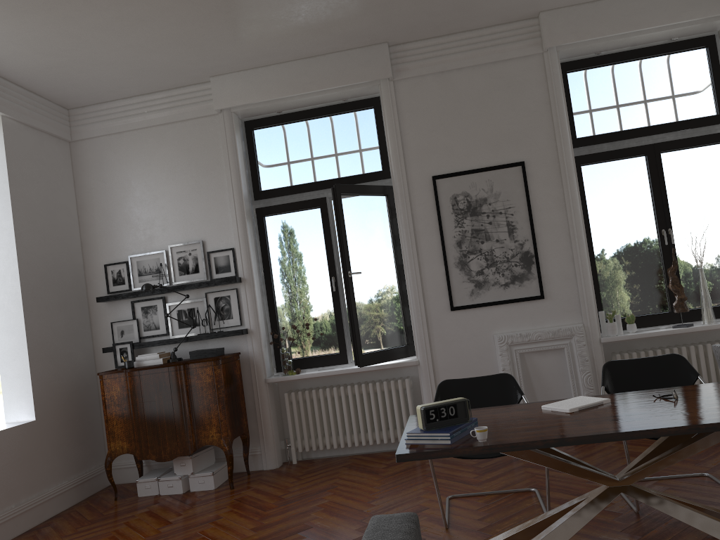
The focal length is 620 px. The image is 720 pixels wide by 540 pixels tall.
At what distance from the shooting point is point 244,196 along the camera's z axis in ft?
20.9

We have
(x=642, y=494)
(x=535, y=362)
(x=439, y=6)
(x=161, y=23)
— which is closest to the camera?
(x=642, y=494)

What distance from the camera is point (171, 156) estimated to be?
255 inches

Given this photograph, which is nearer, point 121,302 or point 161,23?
point 161,23

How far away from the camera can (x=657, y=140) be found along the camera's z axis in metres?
6.03

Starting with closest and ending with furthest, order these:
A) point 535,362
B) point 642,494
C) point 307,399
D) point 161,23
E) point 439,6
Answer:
1. point 642,494
2. point 161,23
3. point 439,6
4. point 535,362
5. point 307,399

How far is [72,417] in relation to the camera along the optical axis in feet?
19.9

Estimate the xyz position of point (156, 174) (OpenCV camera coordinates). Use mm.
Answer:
(-2125, -1137, 6509)

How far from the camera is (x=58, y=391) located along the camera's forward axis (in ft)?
19.4

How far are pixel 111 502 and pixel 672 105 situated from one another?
6533mm

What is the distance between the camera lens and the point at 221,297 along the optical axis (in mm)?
6344

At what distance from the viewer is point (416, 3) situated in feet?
17.5

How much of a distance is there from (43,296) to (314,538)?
357cm

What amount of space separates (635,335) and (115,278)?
5.18 metres

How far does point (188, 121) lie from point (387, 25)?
7.46 feet

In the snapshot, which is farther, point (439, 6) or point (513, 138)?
point (513, 138)

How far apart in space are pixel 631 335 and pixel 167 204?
15.6 feet

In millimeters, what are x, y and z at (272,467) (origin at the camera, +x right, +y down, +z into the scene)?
(-876, 1844, 6236)

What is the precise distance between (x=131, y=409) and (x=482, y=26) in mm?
4902

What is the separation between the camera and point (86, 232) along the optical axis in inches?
260

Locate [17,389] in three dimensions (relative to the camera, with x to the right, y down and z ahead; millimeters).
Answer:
(-3071, 952, 5586)

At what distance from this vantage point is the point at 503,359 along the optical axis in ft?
19.2

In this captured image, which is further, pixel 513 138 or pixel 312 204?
pixel 312 204
